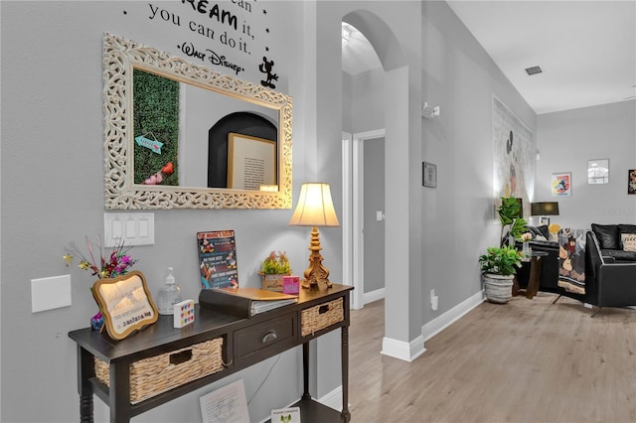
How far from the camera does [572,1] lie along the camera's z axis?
3.93 metres

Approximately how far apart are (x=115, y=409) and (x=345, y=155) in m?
3.95

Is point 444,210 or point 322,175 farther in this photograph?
point 444,210

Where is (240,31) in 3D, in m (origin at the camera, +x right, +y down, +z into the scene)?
(-0.38, -0.88, 1.79)

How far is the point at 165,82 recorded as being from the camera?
58.5 inches

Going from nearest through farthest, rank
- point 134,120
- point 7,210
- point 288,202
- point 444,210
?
point 7,210 → point 134,120 → point 288,202 → point 444,210

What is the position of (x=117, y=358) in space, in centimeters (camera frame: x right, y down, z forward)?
(-55, 40, 100)

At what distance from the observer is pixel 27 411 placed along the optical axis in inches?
45.3

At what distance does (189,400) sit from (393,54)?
2.79 meters

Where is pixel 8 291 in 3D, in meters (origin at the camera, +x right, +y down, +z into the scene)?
(-0.94, 0.24, 1.11)

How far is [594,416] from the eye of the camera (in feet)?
7.18

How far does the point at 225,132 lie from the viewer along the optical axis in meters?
1.69

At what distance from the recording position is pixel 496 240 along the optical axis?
5441mm

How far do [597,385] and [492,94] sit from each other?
13.3ft

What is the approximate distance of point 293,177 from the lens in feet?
6.69

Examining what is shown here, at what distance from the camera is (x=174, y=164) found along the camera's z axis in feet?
4.98

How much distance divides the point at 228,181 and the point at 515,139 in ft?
20.5

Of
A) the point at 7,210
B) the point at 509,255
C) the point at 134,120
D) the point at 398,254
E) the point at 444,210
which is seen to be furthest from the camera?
the point at 509,255

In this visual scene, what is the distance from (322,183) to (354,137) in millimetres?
2850

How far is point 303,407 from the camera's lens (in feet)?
6.57

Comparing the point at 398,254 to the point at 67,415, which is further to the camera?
the point at 398,254

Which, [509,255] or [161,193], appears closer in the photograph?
[161,193]

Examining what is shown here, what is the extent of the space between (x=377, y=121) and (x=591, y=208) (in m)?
5.91
